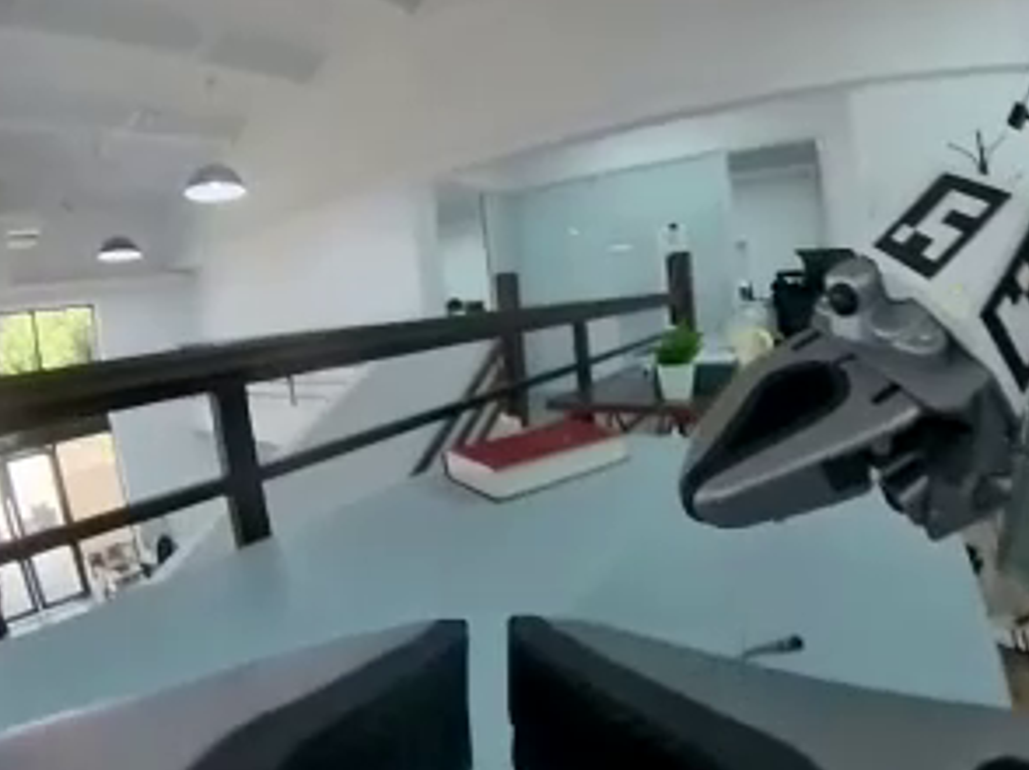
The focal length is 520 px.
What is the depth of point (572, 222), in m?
5.72
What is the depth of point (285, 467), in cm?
98.0
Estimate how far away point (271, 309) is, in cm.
582.8
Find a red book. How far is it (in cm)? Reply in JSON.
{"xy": [551, 453], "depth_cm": 86.5}
